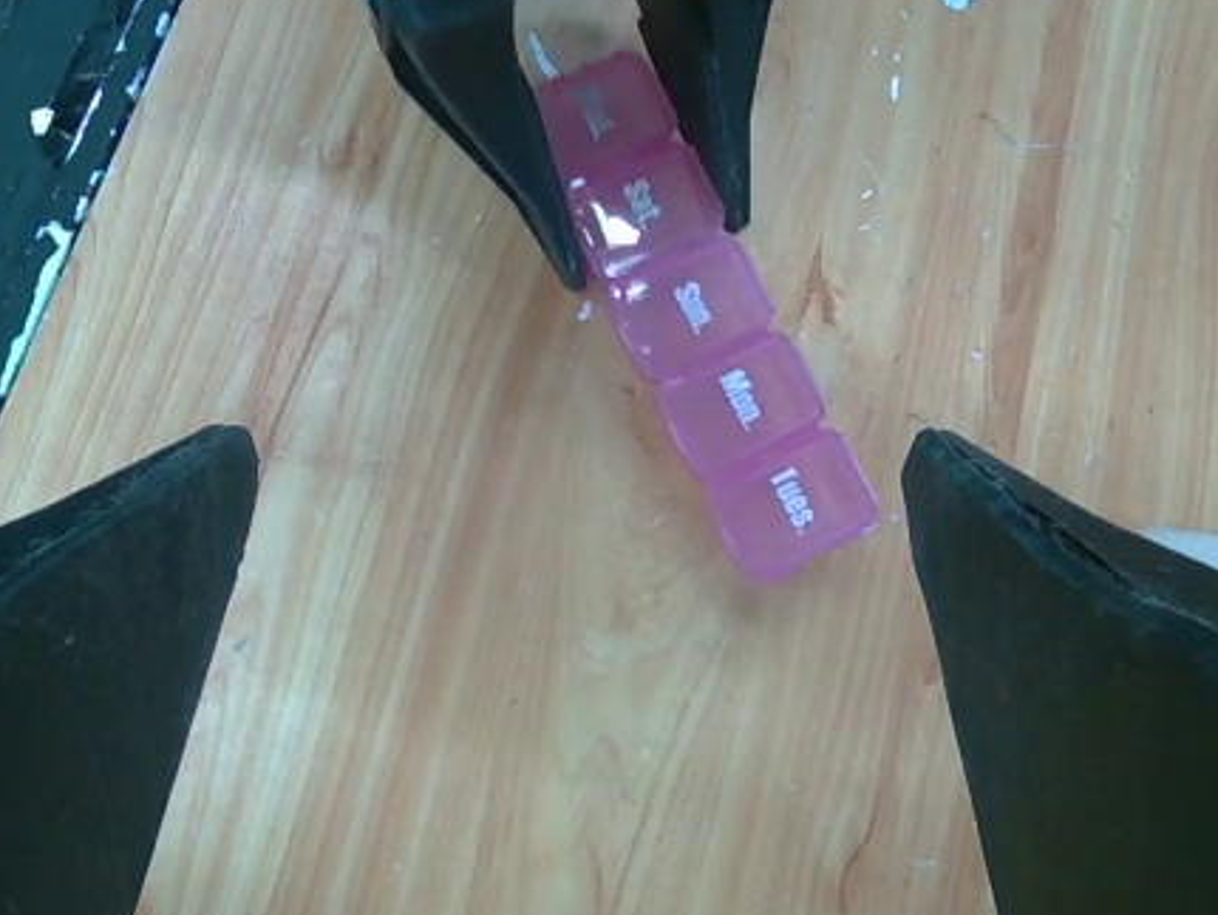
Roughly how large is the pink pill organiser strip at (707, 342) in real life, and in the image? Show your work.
True size ≈ 14.2 cm
Edges: (566, 73), (820, 557)
Size in pixels = √((820 - 566)² + (557 - 73)²) = 547 px
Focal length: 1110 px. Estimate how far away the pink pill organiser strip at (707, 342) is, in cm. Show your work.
Distance from the camera = focal length × true size / size in pixels = 1110 × 14.2 / 547 = 28.8 cm
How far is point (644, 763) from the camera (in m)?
0.29
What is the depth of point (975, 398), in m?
0.33
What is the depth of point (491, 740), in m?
0.28
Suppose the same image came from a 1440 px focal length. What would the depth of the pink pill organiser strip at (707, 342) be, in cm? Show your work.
Distance from the camera = focal length × true size / size in pixels = 1440 × 14.2 / 547 = 37.4 cm
